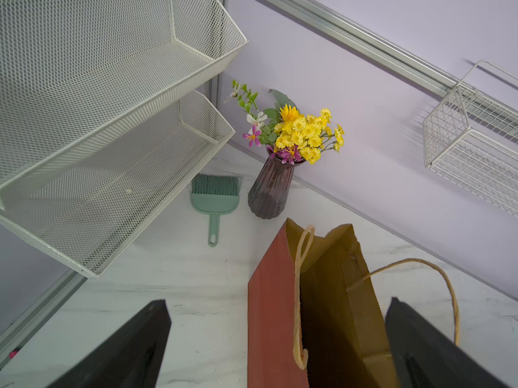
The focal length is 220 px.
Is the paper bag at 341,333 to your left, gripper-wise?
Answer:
nope
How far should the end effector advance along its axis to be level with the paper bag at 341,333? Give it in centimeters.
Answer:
about 12.0 cm
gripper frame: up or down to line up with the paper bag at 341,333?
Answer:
down
